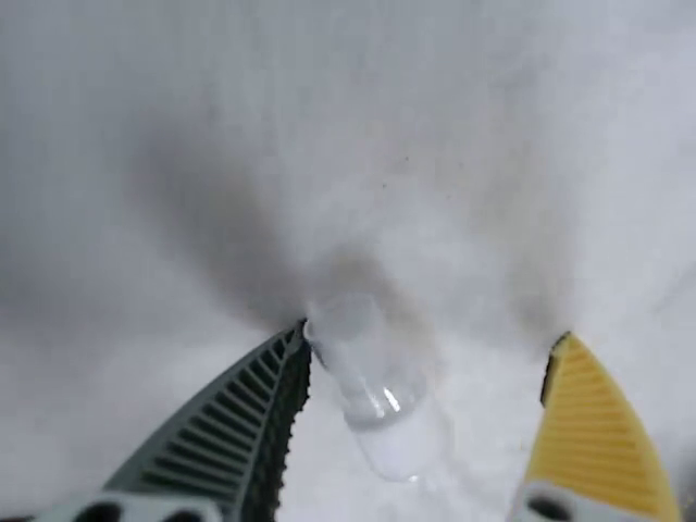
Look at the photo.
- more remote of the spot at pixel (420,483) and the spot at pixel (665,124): The spot at pixel (420,483).
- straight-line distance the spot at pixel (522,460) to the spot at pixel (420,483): 3.2 cm.
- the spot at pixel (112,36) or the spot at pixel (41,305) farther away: The spot at pixel (41,305).
